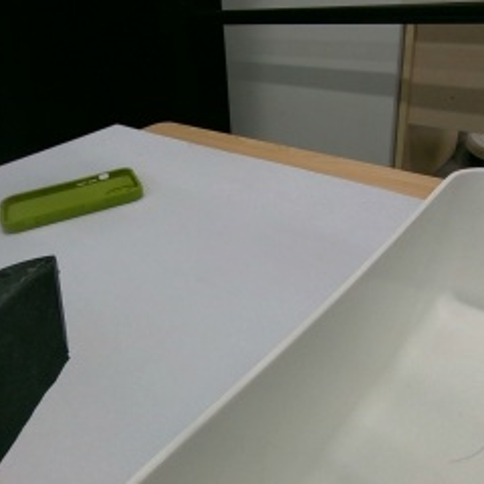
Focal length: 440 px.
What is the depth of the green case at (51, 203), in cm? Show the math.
True span ≈ 15.2 cm
Opposite edges: (1, 217), (138, 181)
Span in the image = √((138 - 1)² + (217 - 181)²) = 142 px
Distance from the camera = focal length · true span / span in the image = 440 · 15.2 / 142 = 47.1 cm
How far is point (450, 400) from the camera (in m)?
0.231
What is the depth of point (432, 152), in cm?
174.2
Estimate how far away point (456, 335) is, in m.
0.270
